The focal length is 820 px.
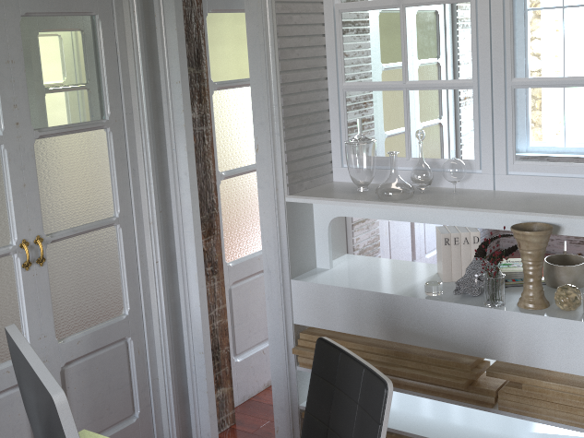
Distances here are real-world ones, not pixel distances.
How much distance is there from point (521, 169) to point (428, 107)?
0.45 meters

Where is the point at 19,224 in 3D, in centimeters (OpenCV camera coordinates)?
(-102, 2, 308)

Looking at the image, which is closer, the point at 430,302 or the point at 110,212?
the point at 430,302

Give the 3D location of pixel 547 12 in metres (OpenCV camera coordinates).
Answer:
(0.91, -0.74, 2.86)

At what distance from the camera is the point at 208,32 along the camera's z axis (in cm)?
385

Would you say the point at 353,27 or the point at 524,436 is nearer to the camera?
the point at 524,436

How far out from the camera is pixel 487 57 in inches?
118

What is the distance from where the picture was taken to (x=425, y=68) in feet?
10.4

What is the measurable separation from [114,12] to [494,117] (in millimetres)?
1596

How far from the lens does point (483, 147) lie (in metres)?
3.08

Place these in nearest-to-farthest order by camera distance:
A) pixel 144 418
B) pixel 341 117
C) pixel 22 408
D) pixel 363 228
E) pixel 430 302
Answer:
pixel 430 302, pixel 22 408, pixel 341 117, pixel 144 418, pixel 363 228

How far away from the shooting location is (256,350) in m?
4.32

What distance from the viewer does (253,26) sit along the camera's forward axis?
10.4 ft

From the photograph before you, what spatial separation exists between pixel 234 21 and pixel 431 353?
1.91 meters

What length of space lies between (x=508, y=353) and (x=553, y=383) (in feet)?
0.56

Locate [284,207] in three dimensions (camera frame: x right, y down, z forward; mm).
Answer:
(-29, -45, 3283)

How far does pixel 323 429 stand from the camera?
8.04 ft

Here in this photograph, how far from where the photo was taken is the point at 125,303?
356 centimetres

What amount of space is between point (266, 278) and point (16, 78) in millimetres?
1256

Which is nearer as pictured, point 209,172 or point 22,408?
point 22,408

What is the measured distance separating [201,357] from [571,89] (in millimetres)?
1977

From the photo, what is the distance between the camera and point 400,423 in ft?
10.6

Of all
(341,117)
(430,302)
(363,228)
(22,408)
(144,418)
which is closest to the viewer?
(430,302)
